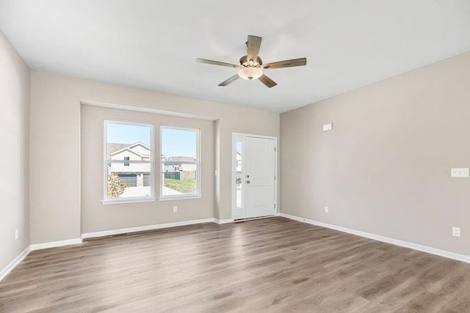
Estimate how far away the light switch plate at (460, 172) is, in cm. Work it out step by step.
Endpoints: (450, 172), (469, 172)
Actual size ≈ 26.3 cm
Size in the image = 469 − 450 = 19 px
Focal length ≈ 230 px
Distance = focal length × actual size / size in the image = 230 × 26.3 / 19 = 318.4 cm
